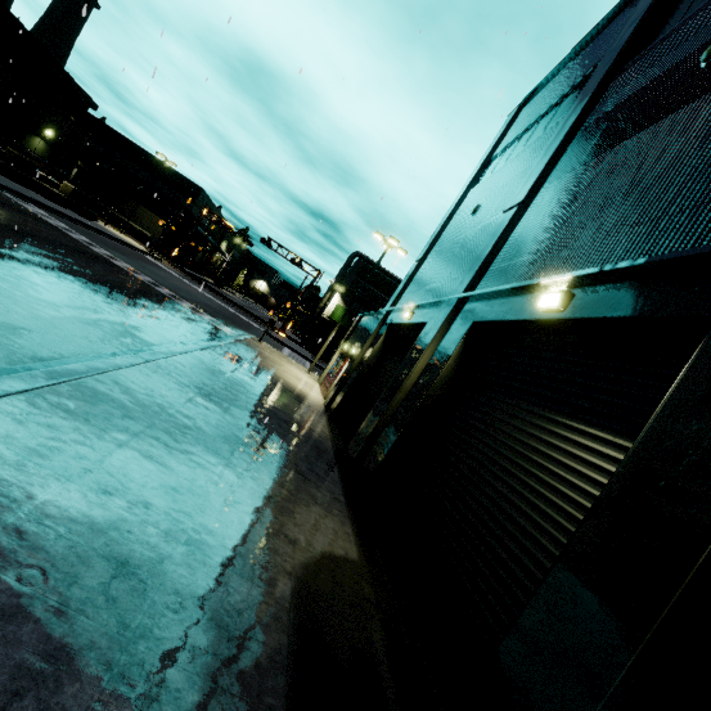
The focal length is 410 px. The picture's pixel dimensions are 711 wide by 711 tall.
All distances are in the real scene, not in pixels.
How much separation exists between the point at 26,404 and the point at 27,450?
0.96 metres

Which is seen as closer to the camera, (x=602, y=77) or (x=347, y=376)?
(x=602, y=77)

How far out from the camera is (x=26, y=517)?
3.09 metres

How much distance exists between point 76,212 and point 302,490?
125 ft

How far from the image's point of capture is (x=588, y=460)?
4.31 metres

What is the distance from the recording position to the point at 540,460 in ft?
16.1

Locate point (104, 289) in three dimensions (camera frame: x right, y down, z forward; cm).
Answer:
(-884, -230, 1404)

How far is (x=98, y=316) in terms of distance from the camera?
10469 millimetres

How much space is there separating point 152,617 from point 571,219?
7.88m

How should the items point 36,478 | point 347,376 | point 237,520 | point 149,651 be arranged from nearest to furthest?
point 149,651 < point 36,478 < point 237,520 < point 347,376

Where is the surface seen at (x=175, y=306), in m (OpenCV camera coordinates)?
(-9.25, -2.48, 20.60)

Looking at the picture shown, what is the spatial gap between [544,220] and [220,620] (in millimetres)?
8347

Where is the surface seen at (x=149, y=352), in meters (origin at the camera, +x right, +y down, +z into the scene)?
(-4.73, -0.05, 9.19)

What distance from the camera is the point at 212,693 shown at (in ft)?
8.97

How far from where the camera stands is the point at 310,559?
5164 millimetres

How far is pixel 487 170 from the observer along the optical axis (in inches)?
681

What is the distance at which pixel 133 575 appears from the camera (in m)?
3.22

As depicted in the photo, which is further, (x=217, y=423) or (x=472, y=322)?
(x=472, y=322)

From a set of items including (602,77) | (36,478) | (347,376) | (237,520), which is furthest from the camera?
(347,376)

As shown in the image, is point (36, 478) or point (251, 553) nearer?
point (36, 478)

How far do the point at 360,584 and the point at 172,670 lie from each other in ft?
10.2

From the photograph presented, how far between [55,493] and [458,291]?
8.51m

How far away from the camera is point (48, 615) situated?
99.1 inches
